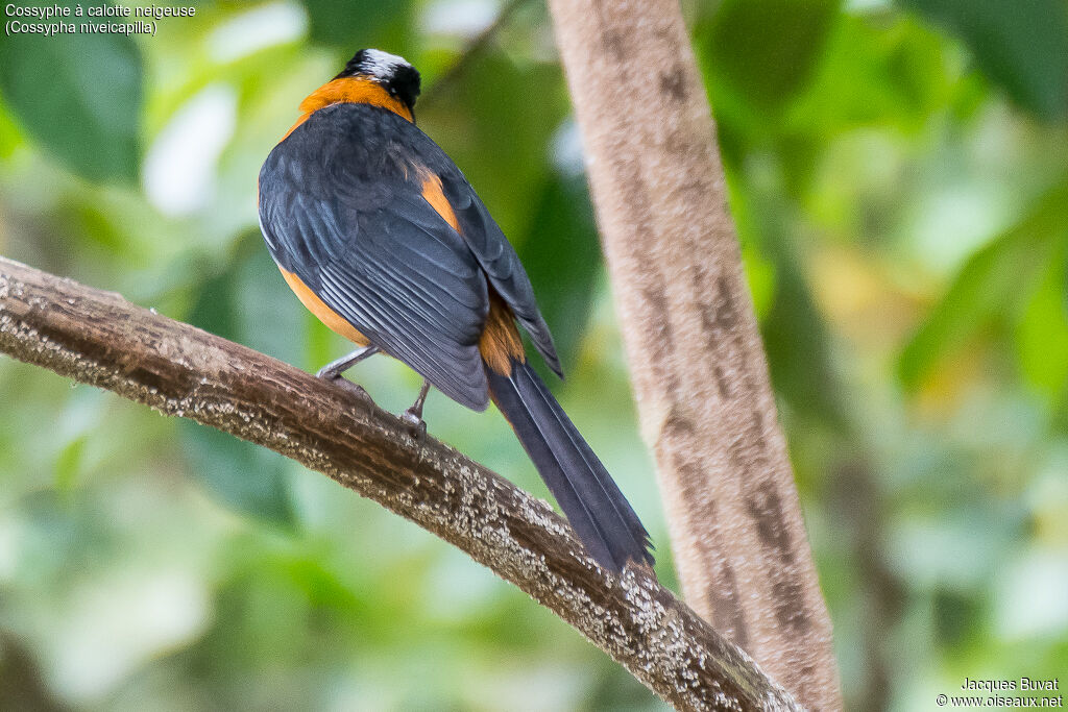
What is the depth value of the bird @ (x=426, y=279)? Answer in a sentence.
The camera is 0.464 meters from the bird @ (x=426, y=279).
How far does the camera sit from point (x=50, y=75)? Tell me briefly.
Close to 0.511 meters.
From where this photo was taken, how far away is point (x=573, y=592)? Answer in a sentence.
I'd estimate 0.449 meters.
How far away does point (x=681, y=90) sit from the point where this was shot? Tell me briefly.
Depth: 0.507 meters.
